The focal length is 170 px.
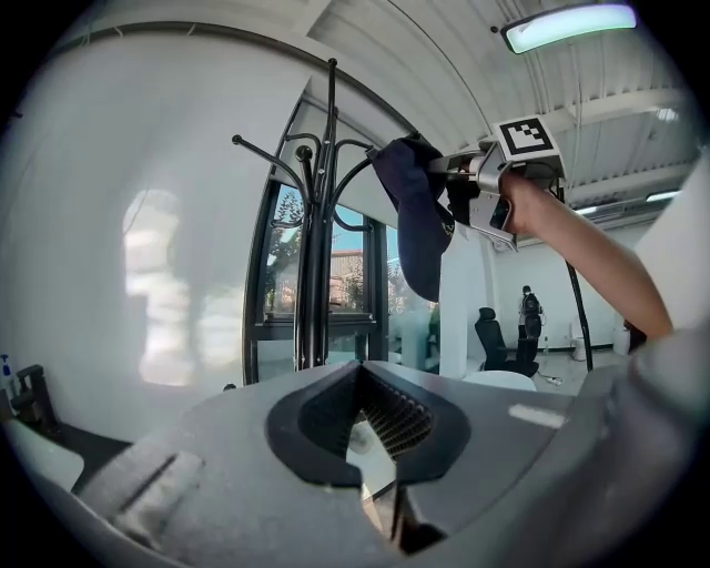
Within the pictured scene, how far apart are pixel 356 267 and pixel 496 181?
0.932 meters

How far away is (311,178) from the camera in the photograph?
20.3 centimetres

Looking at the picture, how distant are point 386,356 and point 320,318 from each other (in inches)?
34.77

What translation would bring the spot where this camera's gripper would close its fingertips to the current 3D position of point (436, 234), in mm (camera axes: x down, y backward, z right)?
(-117, -102, 101)

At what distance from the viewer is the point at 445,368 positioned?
4.470 ft

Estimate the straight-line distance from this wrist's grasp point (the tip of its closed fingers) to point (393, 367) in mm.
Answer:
21

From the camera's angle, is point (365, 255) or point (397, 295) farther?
point (397, 295)

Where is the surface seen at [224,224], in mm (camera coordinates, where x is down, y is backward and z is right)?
(-155, -378, -363)

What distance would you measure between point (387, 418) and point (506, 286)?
13.854ft

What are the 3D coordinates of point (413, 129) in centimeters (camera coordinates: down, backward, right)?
(-134.3, -113.8, 49.8)

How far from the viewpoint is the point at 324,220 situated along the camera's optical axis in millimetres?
279

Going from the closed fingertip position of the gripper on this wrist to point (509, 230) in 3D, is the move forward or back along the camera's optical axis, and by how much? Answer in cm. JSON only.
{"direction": "forward", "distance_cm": 4.0}

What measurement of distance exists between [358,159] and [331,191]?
991 mm

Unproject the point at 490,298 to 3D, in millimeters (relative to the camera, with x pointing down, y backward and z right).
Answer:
(320, -2477, 2350)

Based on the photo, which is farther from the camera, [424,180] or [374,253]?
[374,253]

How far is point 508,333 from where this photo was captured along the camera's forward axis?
2701mm

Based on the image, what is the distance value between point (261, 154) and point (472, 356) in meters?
2.424

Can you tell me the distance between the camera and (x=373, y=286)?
3.432 feet

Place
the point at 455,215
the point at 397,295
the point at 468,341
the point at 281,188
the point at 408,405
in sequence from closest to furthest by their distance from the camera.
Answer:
the point at 408,405 < the point at 455,215 < the point at 281,188 < the point at 397,295 < the point at 468,341

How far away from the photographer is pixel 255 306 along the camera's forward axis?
62.9 cm

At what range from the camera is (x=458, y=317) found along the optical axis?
4.562 ft

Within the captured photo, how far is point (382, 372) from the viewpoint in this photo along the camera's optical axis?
0.297 feet

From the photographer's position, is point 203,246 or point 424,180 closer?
point 424,180

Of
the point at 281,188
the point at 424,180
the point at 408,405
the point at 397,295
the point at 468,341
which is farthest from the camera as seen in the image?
the point at 468,341

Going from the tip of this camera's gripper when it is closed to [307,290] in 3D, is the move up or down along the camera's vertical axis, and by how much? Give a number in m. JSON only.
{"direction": "up", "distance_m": 0.039}

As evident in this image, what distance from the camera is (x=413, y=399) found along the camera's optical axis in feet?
0.206

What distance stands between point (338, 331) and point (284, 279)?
390 mm
